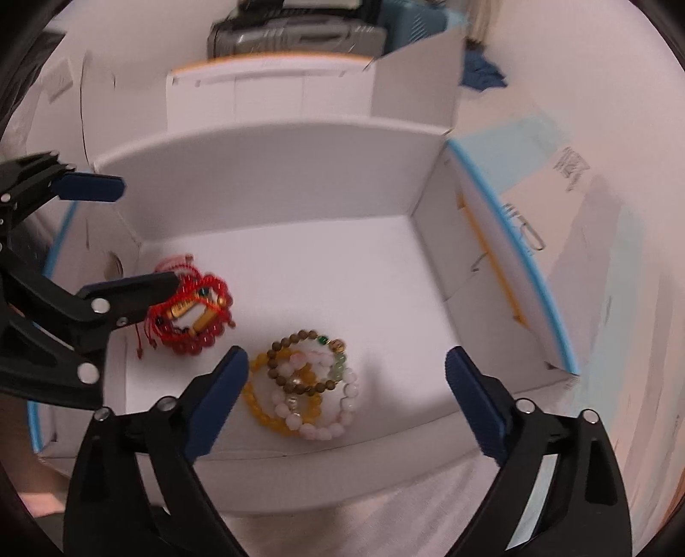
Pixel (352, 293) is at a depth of 24.3 cm.
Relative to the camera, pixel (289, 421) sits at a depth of 16.9 cm.
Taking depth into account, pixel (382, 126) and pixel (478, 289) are 15.8 cm apart.
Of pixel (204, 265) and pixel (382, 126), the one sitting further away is pixel (204, 265).
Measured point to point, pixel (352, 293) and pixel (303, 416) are 11.8 cm apart.
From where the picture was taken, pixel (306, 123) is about 17.7 cm away.
